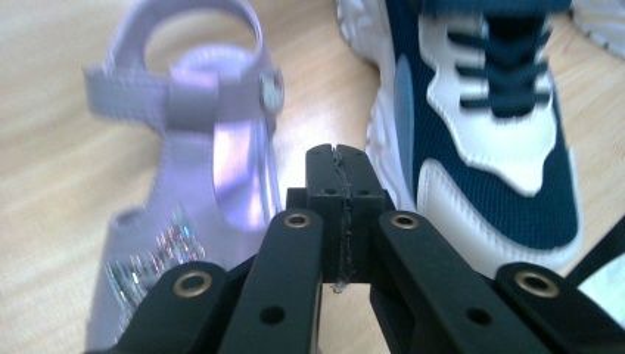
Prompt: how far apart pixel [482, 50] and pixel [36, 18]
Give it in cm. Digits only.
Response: 24.3

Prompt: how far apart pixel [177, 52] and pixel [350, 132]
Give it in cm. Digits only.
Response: 11.4

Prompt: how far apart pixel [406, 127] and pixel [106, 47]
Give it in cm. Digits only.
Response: 17.7

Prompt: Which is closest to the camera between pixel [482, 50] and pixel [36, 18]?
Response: pixel [482, 50]

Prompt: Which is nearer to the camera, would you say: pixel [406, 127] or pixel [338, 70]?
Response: pixel [406, 127]

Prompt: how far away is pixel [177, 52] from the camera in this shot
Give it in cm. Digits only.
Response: 19.2

